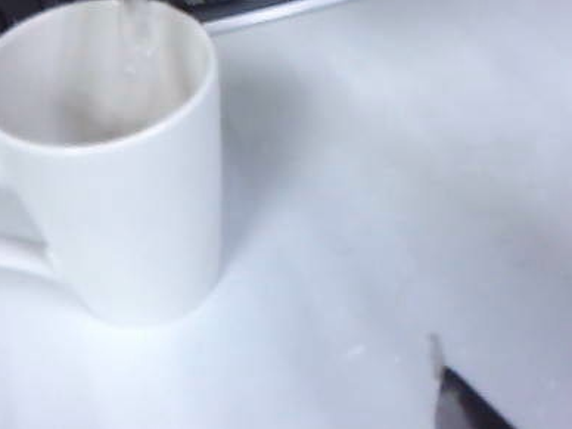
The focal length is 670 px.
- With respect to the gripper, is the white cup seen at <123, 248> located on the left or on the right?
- Left.
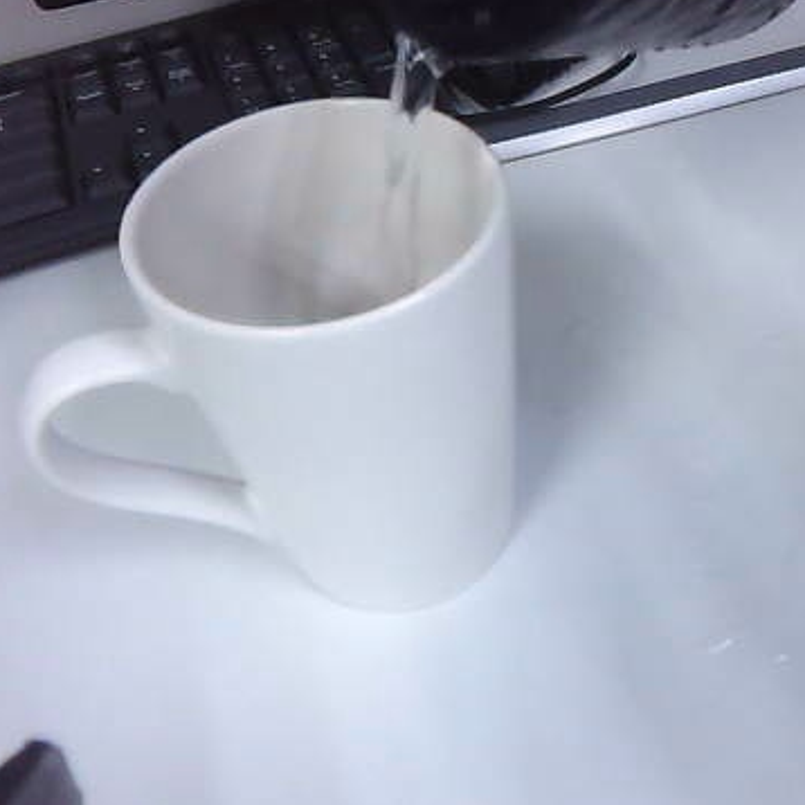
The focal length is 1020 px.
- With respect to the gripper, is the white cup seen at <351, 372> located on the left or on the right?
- Left.
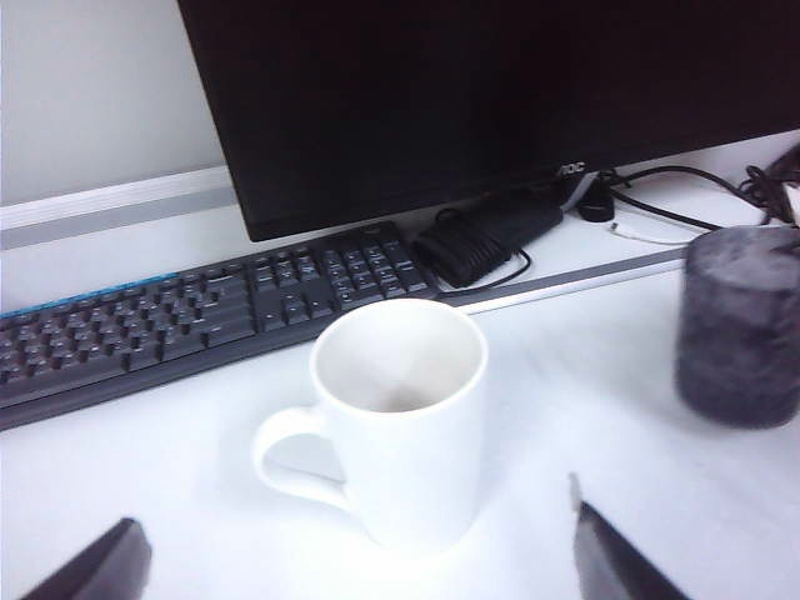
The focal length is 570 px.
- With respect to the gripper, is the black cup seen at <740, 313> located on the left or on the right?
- Right.
